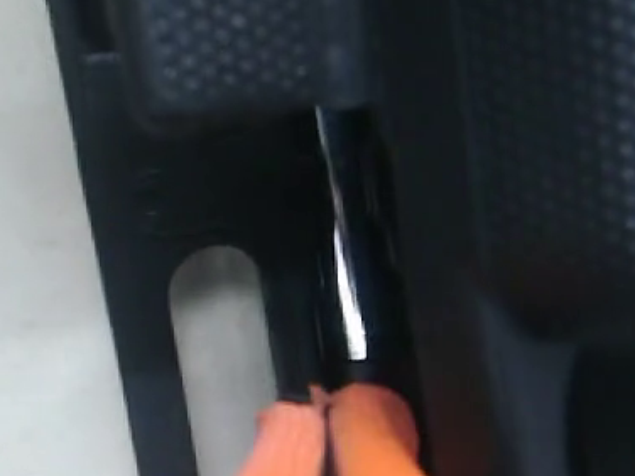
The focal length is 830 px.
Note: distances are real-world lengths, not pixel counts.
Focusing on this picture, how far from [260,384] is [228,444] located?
18 mm

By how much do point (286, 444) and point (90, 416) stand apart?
13.7 cm

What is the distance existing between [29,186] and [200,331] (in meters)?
0.06

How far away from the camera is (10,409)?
8.48 inches

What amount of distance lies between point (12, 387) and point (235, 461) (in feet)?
0.20

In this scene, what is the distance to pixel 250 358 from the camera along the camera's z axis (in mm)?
224

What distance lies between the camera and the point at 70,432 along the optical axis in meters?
0.22

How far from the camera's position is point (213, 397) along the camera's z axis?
0.729ft

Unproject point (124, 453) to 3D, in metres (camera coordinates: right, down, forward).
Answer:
(-0.051, 0.057, 0.224)

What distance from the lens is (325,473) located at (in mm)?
95

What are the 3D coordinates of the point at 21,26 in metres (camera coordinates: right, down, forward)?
(-0.073, -0.052, 0.207)

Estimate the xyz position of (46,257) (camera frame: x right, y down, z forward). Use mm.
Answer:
(-69, 5, 214)

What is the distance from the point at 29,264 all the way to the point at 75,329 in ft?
0.07

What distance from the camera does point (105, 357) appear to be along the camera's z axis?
0.22 meters

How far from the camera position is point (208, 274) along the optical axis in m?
0.22

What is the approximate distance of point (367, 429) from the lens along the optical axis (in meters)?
0.10

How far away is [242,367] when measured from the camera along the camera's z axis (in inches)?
8.79
